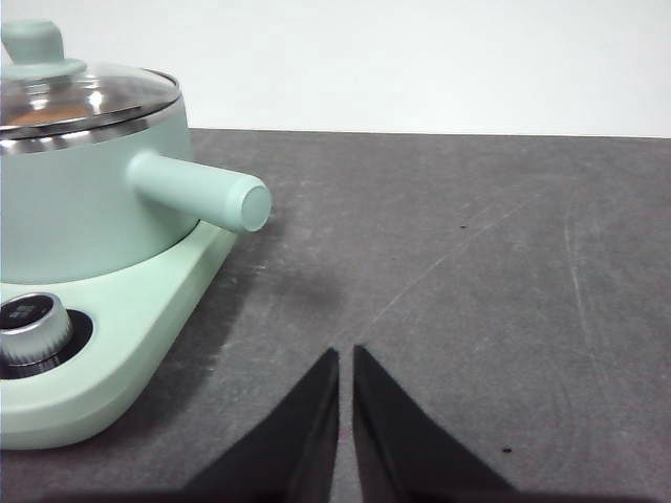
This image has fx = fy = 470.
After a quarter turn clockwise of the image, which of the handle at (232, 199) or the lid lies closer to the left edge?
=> The handle
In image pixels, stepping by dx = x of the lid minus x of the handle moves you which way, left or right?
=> Left
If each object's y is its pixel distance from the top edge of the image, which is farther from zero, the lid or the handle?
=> The handle
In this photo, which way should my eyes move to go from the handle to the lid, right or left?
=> Left
